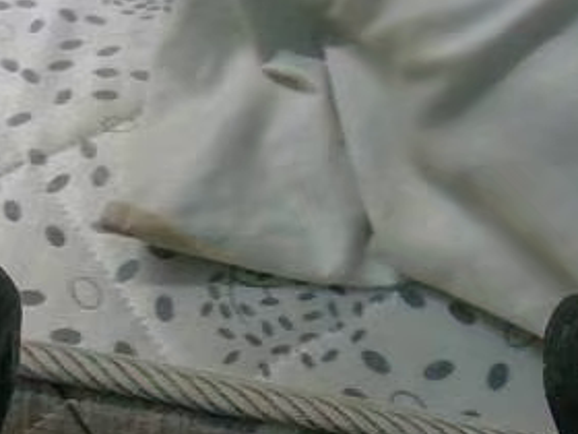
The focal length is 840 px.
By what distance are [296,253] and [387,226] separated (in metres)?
0.028

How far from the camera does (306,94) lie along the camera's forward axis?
250 mm

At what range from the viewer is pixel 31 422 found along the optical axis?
22.8 centimetres

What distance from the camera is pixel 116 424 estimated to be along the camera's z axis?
0.743ft

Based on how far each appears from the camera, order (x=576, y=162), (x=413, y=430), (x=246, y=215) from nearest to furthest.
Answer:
1. (x=576, y=162)
2. (x=413, y=430)
3. (x=246, y=215)

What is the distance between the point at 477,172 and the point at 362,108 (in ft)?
0.135

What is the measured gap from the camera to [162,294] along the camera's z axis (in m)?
0.245

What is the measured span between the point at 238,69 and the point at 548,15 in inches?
3.85

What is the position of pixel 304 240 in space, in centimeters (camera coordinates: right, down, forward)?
(0.4, 0.8, 24.9)

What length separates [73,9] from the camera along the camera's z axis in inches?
12.76

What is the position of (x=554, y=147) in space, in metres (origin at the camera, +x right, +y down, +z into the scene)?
(0.060, -0.015, 0.196)

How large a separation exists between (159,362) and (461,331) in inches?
3.42

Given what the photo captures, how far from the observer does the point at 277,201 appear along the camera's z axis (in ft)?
0.821

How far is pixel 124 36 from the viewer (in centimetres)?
31.6

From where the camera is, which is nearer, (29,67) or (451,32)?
(451,32)

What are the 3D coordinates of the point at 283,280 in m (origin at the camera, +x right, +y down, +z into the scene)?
(-0.002, 0.019, 0.250)

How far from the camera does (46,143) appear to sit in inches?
11.01

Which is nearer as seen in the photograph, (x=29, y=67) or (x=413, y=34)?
(x=413, y=34)

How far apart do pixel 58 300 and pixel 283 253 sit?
0.068 m

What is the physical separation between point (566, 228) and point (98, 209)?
0.141 meters

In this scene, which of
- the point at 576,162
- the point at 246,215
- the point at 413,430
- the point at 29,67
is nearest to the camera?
the point at 576,162

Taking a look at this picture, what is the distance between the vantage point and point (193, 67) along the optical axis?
0.858ft
